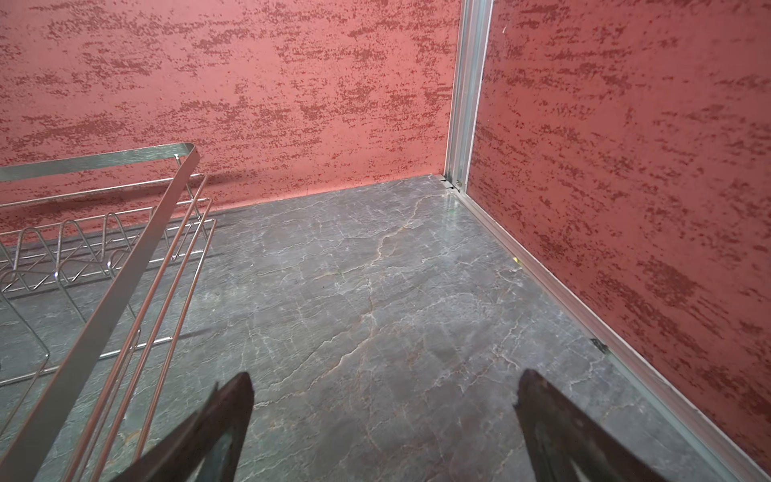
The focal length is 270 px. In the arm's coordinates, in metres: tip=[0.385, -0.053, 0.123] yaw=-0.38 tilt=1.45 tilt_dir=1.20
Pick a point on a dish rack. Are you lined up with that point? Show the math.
Dish rack: pixel (81, 262)
Going straight down, the gripper lands: below the image
Offset right in the image ≈ -0.377 m
Offset up in the image ≈ 0.204 m
Image right, in the arm's axes = (cos(yaw), sin(yaw)) = (cos(-0.38), sin(-0.38)) = (0.929, -0.371)
Image up, in the arm's axes = (-sin(yaw), cos(yaw)) = (0.371, 0.929)
Move = offset right · image right + offset up · image up = -0.377 · (0.929, -0.371) + 0.204 · (0.371, 0.929) = (-0.275, 0.329) m
Target = tip + move = (0.385, -0.053) + (-0.275, 0.329) = (0.110, 0.276) m
Length of the move = √((-0.275)² + 0.329²) = 0.429 m
Lined up (within 0.02 m)? 0.429 ≥ 0.02, so no
